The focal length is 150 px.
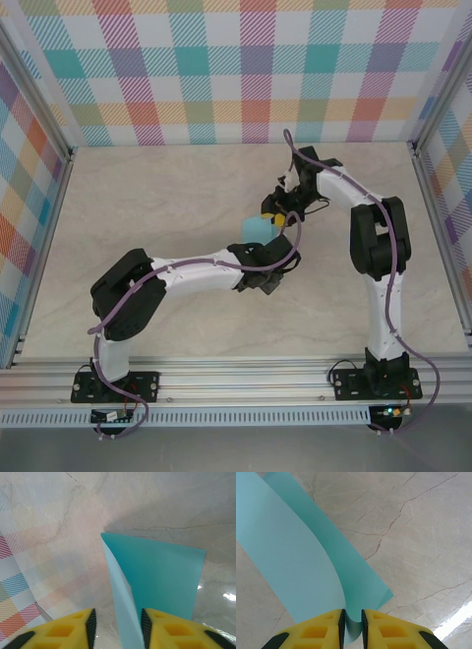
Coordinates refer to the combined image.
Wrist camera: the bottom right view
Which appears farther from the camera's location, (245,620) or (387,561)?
(245,620)

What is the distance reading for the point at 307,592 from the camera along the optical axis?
0.148 metres

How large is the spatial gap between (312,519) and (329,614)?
4.14 inches

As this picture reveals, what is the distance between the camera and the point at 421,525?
12.9 centimetres

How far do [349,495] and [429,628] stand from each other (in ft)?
0.457

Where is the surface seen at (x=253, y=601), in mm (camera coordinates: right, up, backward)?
(-111, -45, -162)

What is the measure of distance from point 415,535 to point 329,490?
93 millimetres

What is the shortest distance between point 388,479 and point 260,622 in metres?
0.197

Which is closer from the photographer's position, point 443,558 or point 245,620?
point 443,558

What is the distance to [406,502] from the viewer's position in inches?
5.23

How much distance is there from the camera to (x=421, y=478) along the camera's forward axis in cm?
13.1

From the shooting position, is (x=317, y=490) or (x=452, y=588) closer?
(x=452, y=588)

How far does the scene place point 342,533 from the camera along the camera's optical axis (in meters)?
0.144

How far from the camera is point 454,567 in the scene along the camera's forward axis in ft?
0.402

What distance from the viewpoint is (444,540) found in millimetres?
125

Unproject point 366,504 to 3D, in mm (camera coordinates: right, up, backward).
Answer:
(12, 53, -140)

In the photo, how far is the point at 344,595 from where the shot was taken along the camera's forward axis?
0.141m
